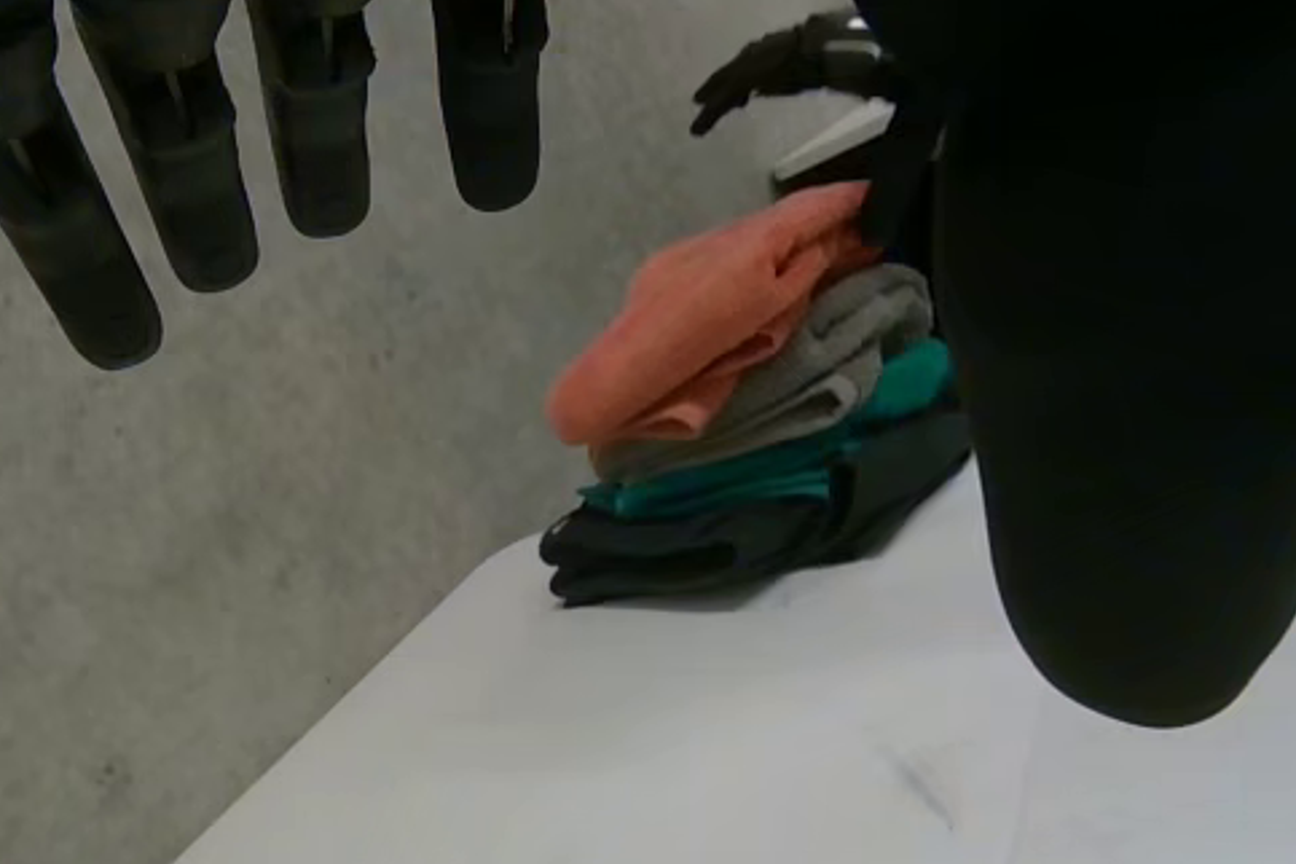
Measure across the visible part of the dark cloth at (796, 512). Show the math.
True span: about 26.9 cm
Opposite edges: (555, 577), (959, 469)
Apparent span = sqrt((959 - 555)^2 + (577 - 469)^2) = 418 px
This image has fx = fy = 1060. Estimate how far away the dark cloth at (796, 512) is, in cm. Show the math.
Depth = focal length * true span / apparent span = 1060 * 26.9 / 418 = 68.2 cm
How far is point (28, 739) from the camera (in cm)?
65.3
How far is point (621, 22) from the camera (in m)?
1.396
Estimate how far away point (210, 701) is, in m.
0.754
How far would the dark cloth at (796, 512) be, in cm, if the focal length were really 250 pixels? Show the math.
Depth = focal length * true span / apparent span = 250 * 26.9 / 418 = 16.1 cm
